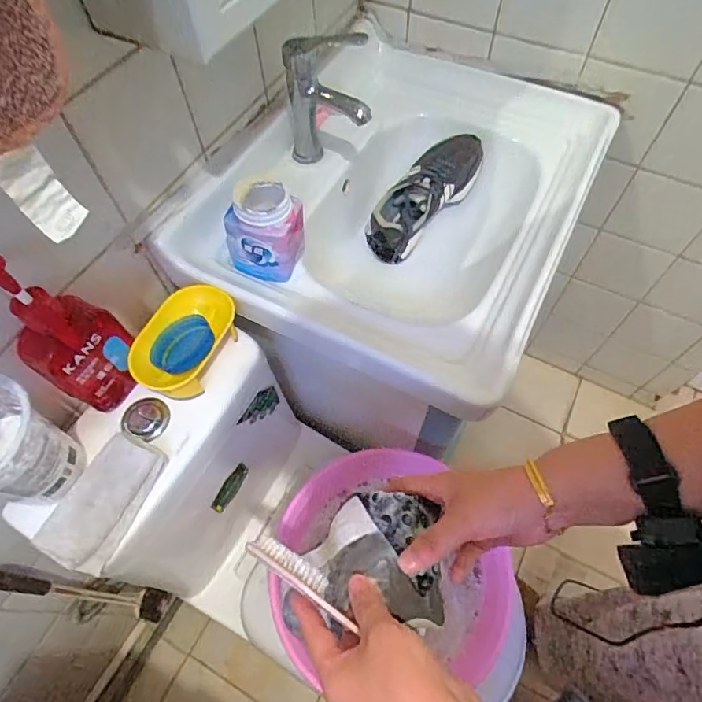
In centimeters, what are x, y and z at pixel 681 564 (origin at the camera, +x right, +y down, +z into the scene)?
(21.6, 14.0, 31.0)

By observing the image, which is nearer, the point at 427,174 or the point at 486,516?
the point at 486,516

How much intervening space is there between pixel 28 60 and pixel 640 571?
47.7 centimetres

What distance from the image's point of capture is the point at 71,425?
2.088 ft

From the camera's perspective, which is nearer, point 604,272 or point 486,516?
point 486,516

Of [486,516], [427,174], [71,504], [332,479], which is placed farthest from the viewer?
[427,174]

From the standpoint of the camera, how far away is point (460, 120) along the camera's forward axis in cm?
87.7

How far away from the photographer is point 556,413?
151.6 cm

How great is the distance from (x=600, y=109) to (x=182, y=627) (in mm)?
1392

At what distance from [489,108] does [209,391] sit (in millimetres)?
701

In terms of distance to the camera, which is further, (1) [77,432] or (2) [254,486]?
(2) [254,486]

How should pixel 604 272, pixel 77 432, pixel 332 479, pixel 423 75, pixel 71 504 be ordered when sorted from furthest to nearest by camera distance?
pixel 604 272, pixel 423 75, pixel 332 479, pixel 77 432, pixel 71 504

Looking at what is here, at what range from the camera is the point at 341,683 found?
0.302 metres

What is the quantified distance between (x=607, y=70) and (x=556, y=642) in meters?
1.060

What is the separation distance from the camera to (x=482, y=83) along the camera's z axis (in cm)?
86.9

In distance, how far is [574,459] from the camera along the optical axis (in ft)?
1.173

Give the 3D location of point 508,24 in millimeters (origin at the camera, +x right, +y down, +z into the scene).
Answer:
(261, -543, 788)

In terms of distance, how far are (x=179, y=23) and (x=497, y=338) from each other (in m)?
0.468

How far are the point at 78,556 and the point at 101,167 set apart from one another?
0.421 meters

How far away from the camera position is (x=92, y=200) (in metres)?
0.548

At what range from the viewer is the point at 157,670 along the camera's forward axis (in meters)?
1.106

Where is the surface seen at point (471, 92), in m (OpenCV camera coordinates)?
(0.223, -0.478, 0.875)

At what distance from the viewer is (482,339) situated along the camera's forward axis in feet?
2.006
